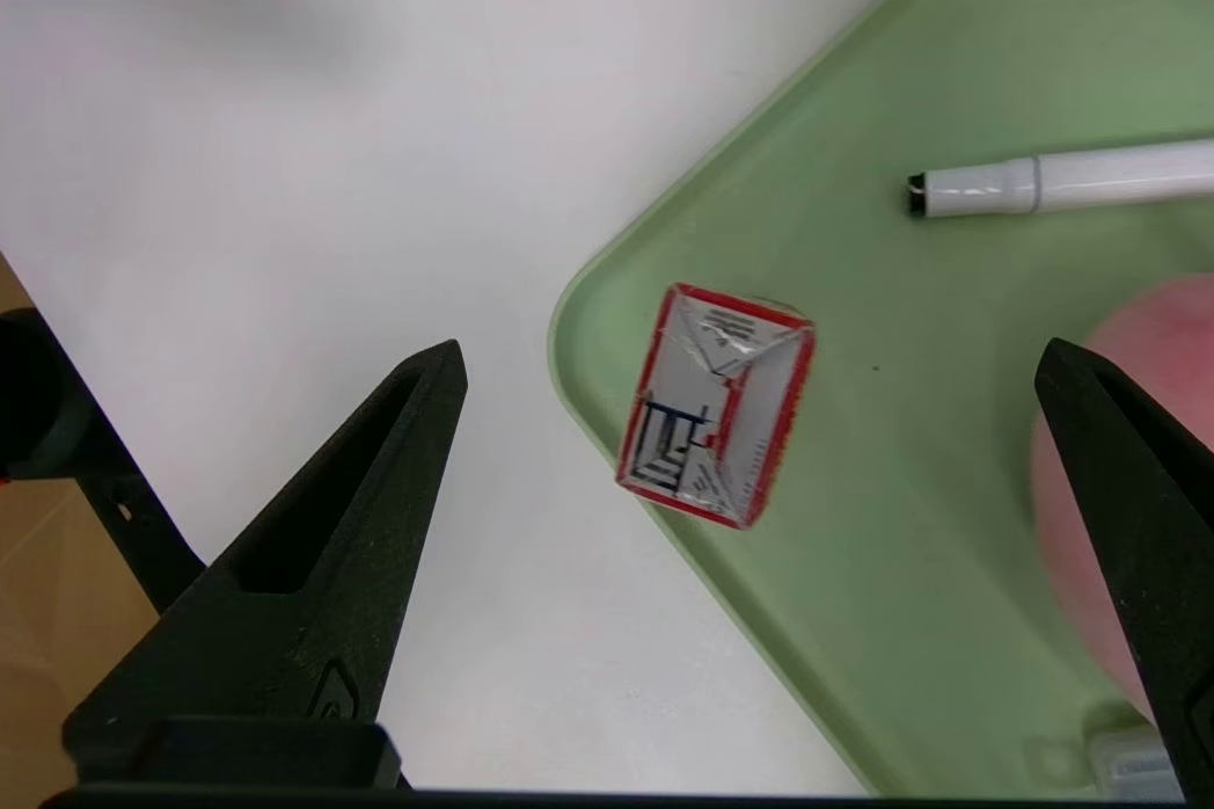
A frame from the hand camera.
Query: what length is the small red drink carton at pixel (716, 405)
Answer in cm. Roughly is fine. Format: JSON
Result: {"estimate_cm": 5}
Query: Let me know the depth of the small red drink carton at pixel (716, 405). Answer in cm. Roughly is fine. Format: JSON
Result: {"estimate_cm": 16}
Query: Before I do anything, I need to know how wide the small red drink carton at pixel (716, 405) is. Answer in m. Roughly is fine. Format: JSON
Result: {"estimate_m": 0.03}
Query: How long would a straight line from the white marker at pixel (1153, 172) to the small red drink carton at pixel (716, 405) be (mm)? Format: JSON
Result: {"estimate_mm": 155}
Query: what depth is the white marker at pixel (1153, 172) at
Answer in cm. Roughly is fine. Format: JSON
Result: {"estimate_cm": 22}
